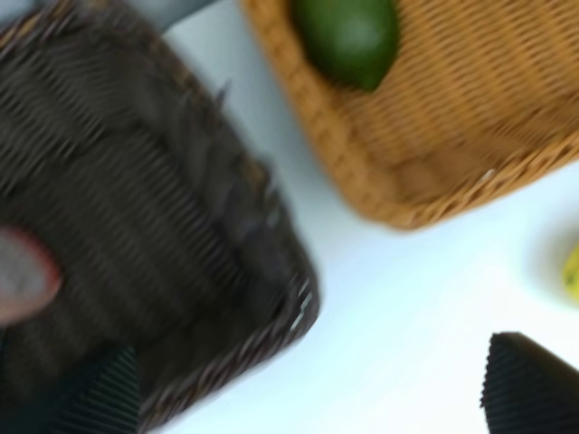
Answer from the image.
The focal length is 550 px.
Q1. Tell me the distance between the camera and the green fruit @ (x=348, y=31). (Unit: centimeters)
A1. 31.2 cm.

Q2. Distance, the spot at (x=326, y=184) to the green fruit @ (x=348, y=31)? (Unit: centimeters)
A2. 9.2 cm.

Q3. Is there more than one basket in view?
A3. Yes, there are two baskets in view.

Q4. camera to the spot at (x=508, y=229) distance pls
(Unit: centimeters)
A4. 34.8 cm.

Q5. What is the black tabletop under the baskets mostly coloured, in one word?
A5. White

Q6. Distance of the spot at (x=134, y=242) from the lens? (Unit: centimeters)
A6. 33.9 cm.

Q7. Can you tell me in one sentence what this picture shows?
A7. A blurry view from above shows a dark brown woven basket with a pale, red-edged item in it and a tan woven basket holding a green fruit-like object, on a white surface with a bit of something yellow at the right edge.

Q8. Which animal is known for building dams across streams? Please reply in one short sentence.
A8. Beavers are known for building dams.

